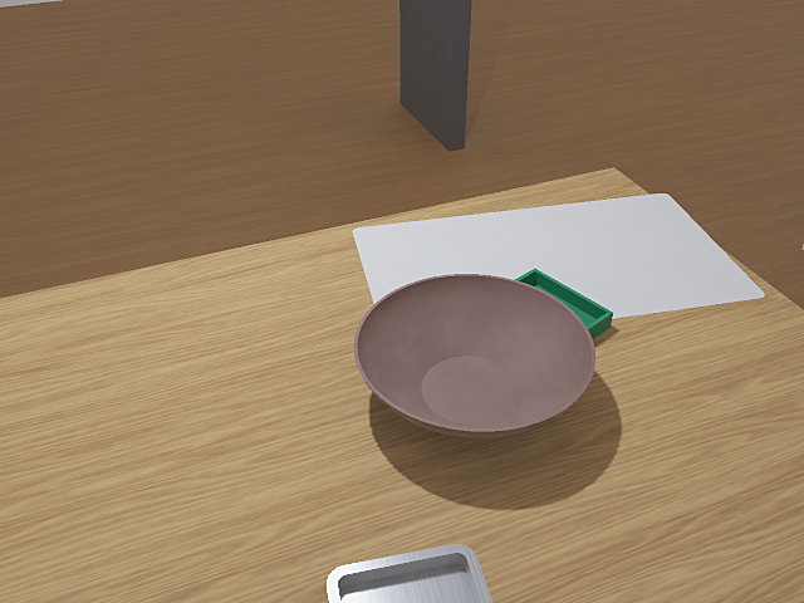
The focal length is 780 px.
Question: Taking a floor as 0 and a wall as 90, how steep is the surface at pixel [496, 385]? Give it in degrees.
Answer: ~0 deg

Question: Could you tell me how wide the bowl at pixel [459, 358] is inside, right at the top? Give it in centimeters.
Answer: ~20.2 cm

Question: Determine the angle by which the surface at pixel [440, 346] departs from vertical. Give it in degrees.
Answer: ~56 deg

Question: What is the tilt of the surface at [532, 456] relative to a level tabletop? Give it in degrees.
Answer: ~0 deg

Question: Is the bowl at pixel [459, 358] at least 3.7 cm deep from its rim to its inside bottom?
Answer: yes

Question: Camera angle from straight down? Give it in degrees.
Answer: ~53 deg

